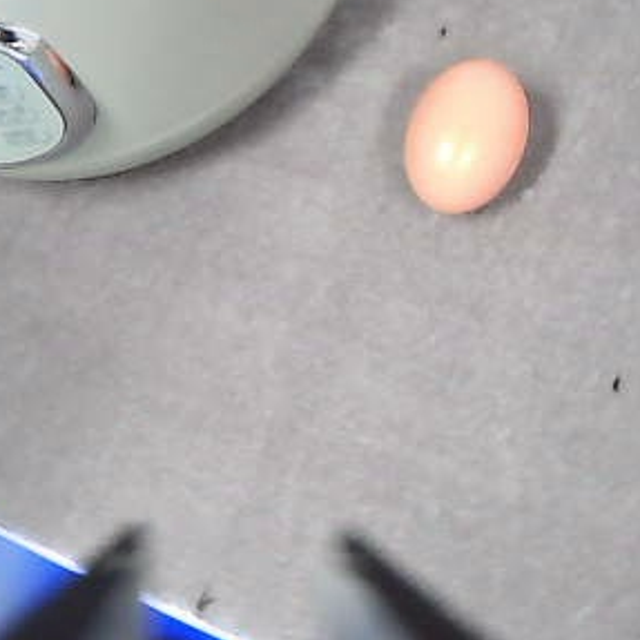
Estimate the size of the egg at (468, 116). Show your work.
Real span ≈ 5.6 cm
Endpoints: (468, 61), (468, 212)
Span in pixels = 212 - 61 = 151 px
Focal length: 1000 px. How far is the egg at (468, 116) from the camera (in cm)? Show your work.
Distance = focal length × real span / span in pixels = 1000 × 5.6 / 151 = 37.1 cm
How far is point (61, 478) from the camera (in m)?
0.39
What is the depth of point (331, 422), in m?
0.37
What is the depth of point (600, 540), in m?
0.33
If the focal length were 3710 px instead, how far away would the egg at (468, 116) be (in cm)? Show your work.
Distance = focal length × real span / span in pixels = 3710 × 5.6 / 151 = 137.6 cm
